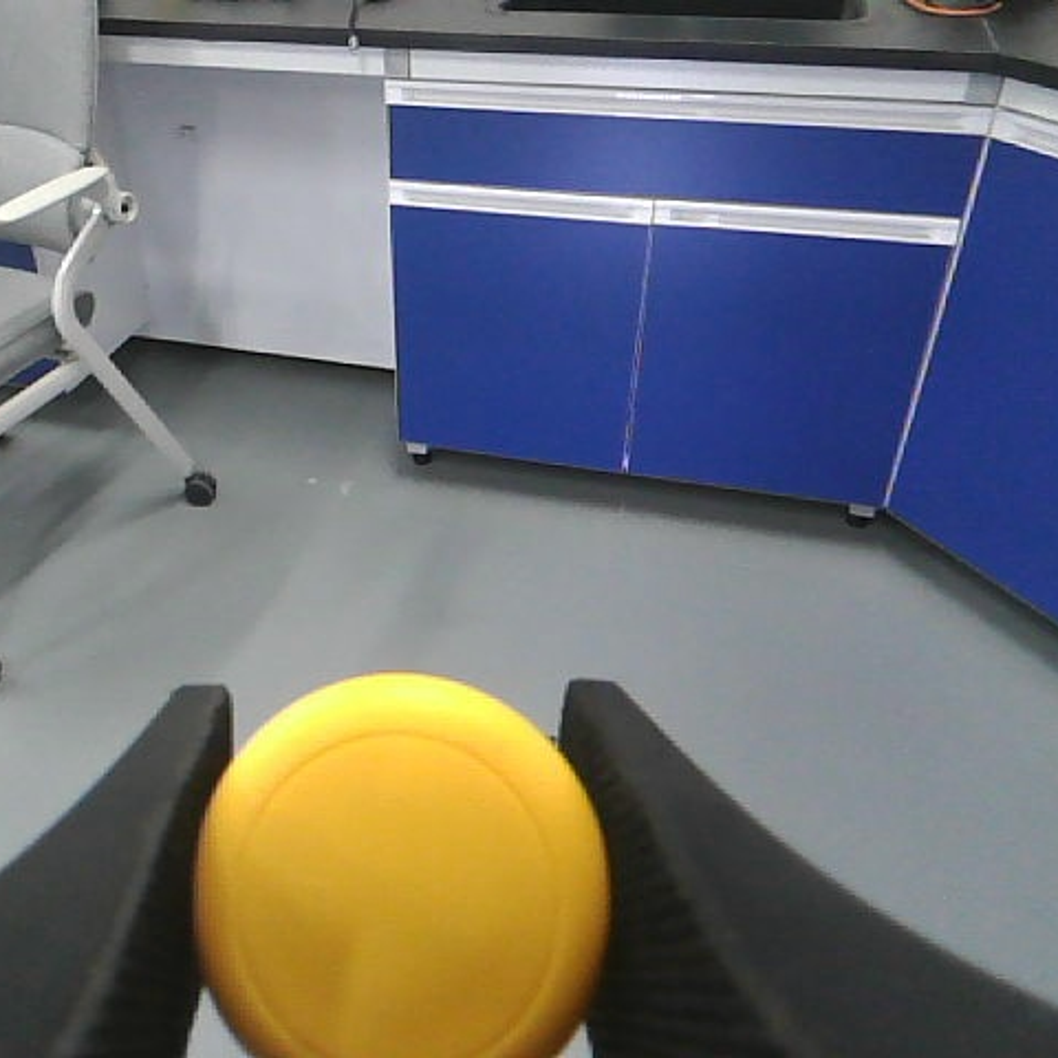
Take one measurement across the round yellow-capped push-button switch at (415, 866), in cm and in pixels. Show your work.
Actual span ≈ 3.7 cm
Edges: (197, 866), (605, 866)
Span in the image = 605 - 197 = 408 px
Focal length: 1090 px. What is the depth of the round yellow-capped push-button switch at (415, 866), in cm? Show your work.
Distance = focal length × actual span / span in the image = 1090 × 3.7 / 408 = 9.9 cm
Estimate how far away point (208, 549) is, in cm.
182.5
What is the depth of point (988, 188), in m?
1.408
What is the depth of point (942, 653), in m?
1.552
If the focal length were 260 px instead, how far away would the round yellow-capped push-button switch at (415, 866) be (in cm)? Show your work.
Distance = focal length × actual span / span in the image = 260 × 3.7 / 408 = 2.4 cm
